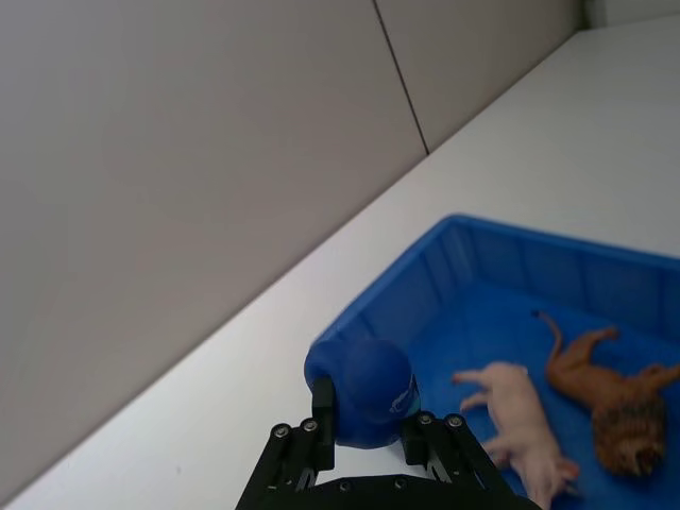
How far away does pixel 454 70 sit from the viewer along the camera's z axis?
2.069 feet

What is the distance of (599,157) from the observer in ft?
1.503

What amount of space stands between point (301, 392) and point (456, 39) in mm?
543

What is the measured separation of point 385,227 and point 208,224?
0.694 feet

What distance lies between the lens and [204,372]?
1.473 feet

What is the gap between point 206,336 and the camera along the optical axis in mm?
503

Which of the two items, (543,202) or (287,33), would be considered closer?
(543,202)

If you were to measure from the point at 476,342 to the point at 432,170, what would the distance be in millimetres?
318

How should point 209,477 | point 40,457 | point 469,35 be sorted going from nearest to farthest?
point 209,477 → point 40,457 → point 469,35

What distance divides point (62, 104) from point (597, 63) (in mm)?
712

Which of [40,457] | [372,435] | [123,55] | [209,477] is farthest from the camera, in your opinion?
[40,457]

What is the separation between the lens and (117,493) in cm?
36.6

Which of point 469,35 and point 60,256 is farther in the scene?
point 469,35

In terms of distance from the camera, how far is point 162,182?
43.7cm

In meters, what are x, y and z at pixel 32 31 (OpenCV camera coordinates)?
(-0.263, -0.185, 0.353)

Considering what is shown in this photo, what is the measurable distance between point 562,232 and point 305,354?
0.894 feet

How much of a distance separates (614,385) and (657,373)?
0.92 inches

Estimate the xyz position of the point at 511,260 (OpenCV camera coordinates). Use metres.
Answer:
(0.135, 0.010, 0.333)

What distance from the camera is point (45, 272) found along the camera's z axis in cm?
39.6

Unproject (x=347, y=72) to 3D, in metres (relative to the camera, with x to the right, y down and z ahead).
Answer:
(0.008, -0.224, 0.533)

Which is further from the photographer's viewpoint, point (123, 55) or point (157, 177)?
point (157, 177)

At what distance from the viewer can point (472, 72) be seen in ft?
2.141

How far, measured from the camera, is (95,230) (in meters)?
0.412
